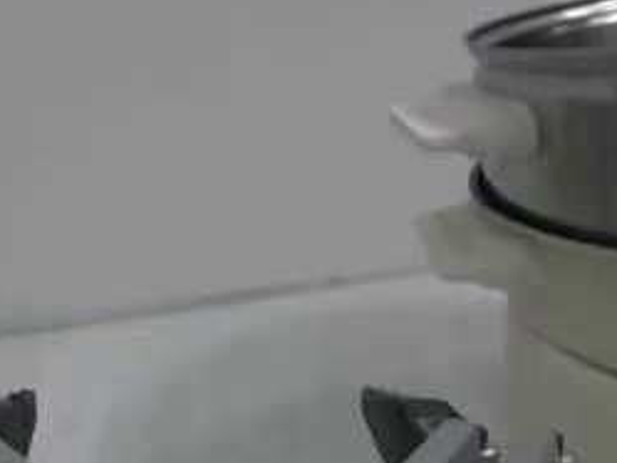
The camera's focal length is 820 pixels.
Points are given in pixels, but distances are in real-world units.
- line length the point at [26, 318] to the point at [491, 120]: 49.4 cm.
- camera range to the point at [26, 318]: 70.0 cm.
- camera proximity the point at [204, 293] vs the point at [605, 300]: The point at [605, 300].
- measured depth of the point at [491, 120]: 34.9 cm.
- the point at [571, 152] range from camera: 33.3 cm.
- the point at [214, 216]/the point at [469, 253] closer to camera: The point at [469, 253].
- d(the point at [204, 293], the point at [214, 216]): 7.0 cm.
